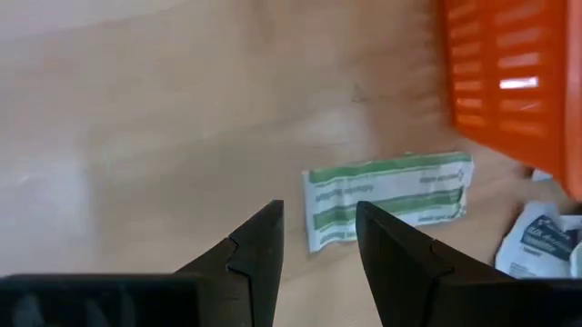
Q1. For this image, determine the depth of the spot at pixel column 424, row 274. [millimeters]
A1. ~60 mm

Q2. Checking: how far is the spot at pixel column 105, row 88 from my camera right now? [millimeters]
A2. ~97 mm

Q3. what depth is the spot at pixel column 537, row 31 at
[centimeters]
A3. ~8.1 cm

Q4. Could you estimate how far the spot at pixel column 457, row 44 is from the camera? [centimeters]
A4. ~11.8 cm

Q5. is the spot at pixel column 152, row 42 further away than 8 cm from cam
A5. yes

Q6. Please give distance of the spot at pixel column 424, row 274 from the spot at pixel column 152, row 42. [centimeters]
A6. ~10.5 cm

